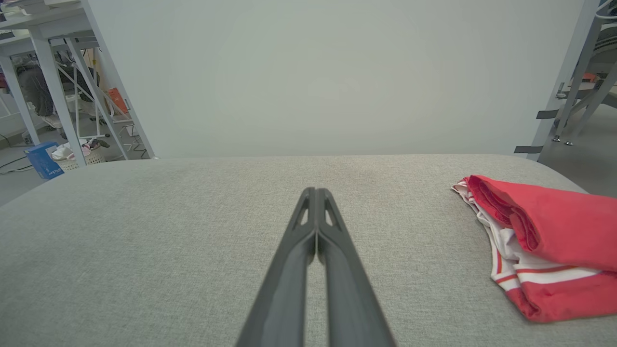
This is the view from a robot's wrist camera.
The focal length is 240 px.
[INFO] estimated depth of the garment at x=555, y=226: 20.9 cm
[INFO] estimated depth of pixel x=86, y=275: 26.5 cm
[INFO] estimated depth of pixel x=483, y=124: 58.9 cm
